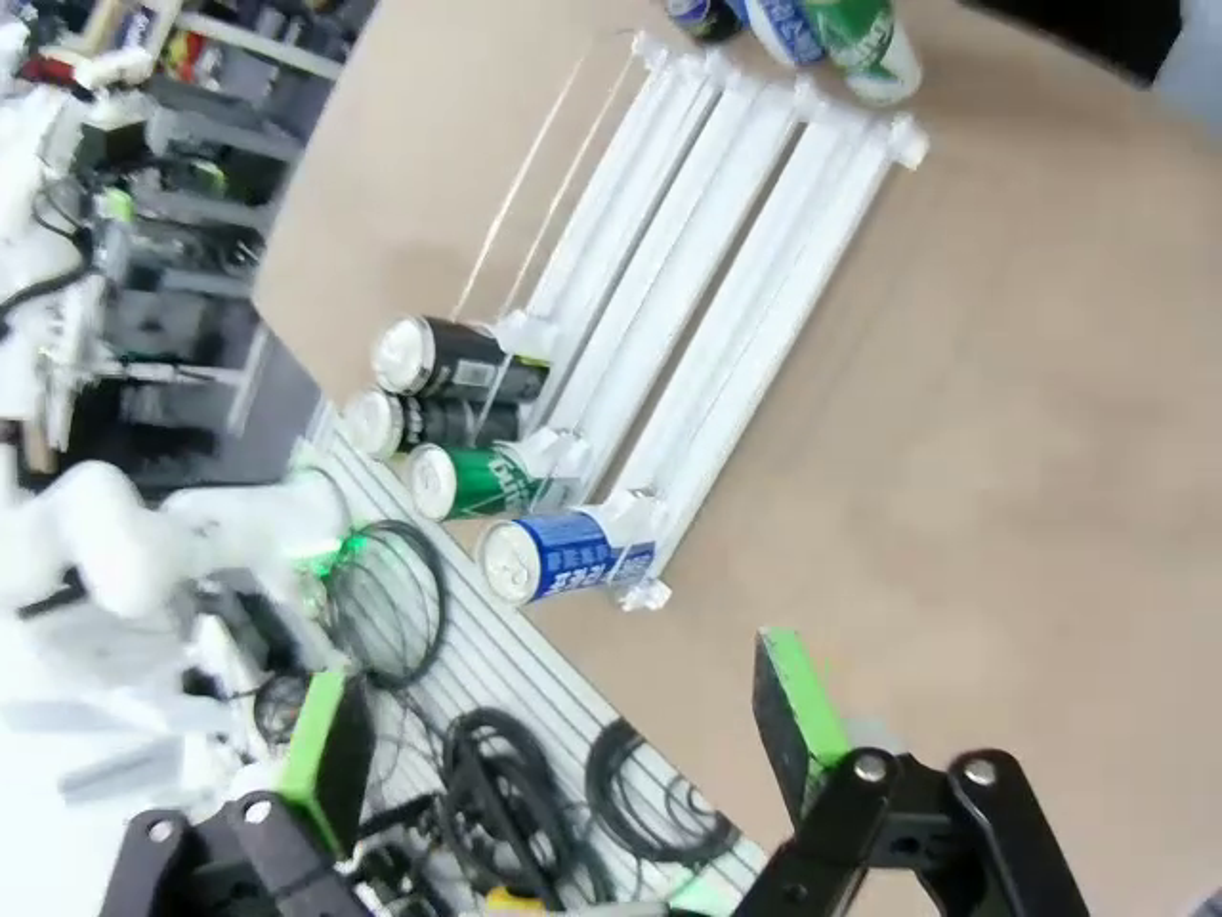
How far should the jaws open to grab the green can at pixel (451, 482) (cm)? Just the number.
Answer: 4.4
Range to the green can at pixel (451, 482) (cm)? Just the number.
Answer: 43.4
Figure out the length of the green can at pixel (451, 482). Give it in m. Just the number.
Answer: 0.097
